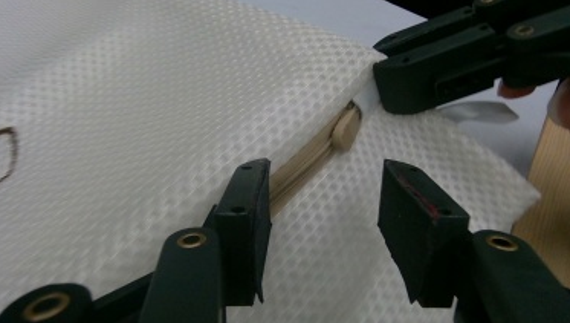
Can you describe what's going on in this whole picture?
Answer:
A dark gripper with two jaws is poised over white, textured material that has a tan strip running along it. Another dark gripper-like tool reaches in from the upper right, near the end of the strip. Part of a light wooden surface shows at the right edge.
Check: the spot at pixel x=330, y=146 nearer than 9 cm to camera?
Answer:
nope
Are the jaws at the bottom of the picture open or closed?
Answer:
Open
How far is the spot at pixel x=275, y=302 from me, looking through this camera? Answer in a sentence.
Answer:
The estimated depth of the spot at pixel x=275, y=302 from the camera is 9.4 cm.
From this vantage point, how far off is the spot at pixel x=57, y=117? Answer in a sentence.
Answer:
The range from the camera to the spot at pixel x=57, y=117 is 15.7 cm.
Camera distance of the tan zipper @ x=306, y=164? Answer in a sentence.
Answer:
The distance from the camera to the tan zipper @ x=306, y=164 is 10.8 cm.
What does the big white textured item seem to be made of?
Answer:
Woven or mesh-like fabric
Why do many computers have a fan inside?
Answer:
The fan moves air to carry heat away from the parts so they don't overheat.
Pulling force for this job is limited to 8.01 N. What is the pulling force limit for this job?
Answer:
8.01 N
